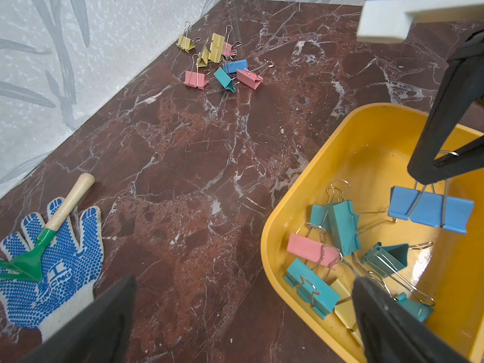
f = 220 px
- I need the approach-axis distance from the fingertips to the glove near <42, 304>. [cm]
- 10.8 cm
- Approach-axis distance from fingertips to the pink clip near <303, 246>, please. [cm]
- 11.0 cm
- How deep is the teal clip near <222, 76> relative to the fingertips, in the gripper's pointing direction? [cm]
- 39.2 cm
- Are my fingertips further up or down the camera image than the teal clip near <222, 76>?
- down
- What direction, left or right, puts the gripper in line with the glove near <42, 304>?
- left
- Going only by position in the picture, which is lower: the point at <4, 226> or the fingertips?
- the fingertips
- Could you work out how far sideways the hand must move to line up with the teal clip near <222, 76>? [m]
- left by 0.037 m
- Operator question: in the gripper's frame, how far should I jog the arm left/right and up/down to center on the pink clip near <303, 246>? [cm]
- right by 6.6 cm, down by 9.2 cm
